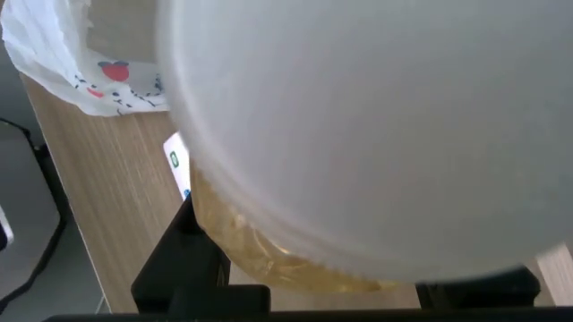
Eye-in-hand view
1. How far into the scene is the spot at pixel 86,127, counting from the camera (inches)?
Close to 11.9 in.
2. what is distance of the spot at pixel 166,162 to the camera
Answer in inches.
That's 13.2 in.
3. Camera-to-spot at pixel 59,70 range (inches)?
It's 10.1 in away.
4. Range to the spot at pixel 29,63 (inches)?
The spot at pixel 29,63 sits about 10.4 in away.
5. How far back from the lens is the spot at pixel 104,172 (inches)?
11.8 in or so.
6. How far does the spot at pixel 137,110 lie from the point of view of this shot (inches)?
Somewhere near 10.8 in.
